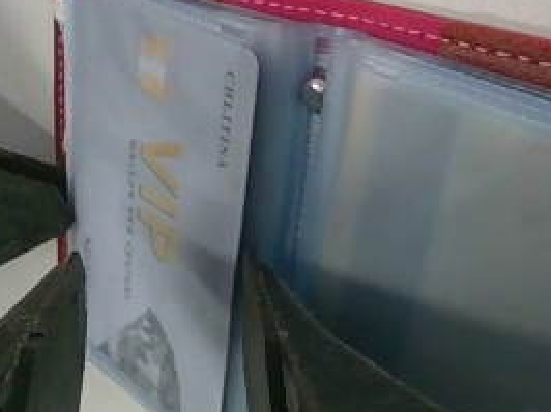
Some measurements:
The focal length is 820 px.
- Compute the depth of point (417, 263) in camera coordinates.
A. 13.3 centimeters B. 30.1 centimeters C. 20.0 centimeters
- A.
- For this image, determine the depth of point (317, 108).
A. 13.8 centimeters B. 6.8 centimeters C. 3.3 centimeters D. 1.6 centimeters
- A.
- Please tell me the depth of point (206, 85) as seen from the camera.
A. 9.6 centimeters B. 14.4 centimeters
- B.
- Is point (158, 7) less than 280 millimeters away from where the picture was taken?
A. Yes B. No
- A.
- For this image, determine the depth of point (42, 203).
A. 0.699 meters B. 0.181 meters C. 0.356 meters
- B.
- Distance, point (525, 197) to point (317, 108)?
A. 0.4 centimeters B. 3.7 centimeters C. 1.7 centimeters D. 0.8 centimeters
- B.
